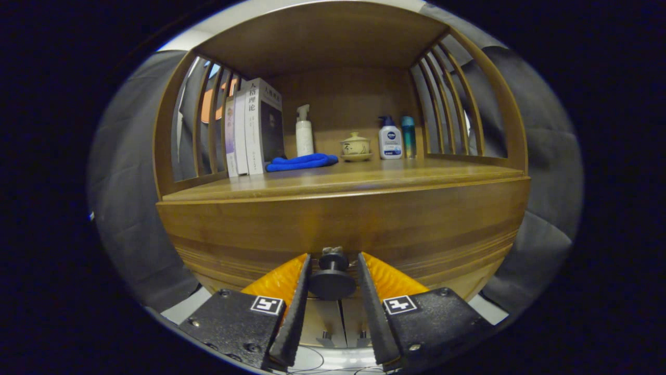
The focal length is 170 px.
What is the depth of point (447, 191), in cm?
12.2
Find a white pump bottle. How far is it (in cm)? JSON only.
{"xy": [304, 131], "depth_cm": 41.4}
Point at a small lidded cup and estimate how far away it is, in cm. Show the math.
Location: (355, 145)
Endpoints: (341, 147), (369, 147)
Size in pixels = 369 - 341 = 28 px
Physical size: about 7.0 cm
Depth = focal length * physical size / size in pixels = 170 * 7.0 / 28 = 42.5 cm
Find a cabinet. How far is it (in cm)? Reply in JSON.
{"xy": [468, 250], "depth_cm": 13.5}
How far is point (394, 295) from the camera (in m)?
0.076
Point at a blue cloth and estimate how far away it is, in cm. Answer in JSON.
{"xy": [302, 162], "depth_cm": 34.4}
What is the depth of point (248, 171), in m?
0.337
